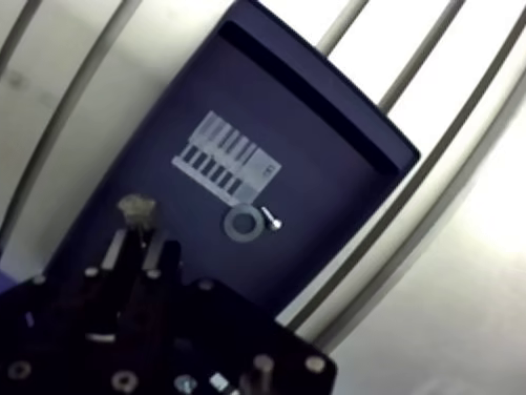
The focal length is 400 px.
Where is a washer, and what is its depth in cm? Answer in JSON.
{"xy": [243, 209], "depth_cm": 22.7}
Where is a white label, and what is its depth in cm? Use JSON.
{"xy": [223, 161], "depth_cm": 21.9}
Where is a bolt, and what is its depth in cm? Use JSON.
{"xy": [274, 223], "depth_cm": 22.7}
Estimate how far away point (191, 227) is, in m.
0.232
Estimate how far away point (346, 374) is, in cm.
27.7
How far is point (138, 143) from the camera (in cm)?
21.4
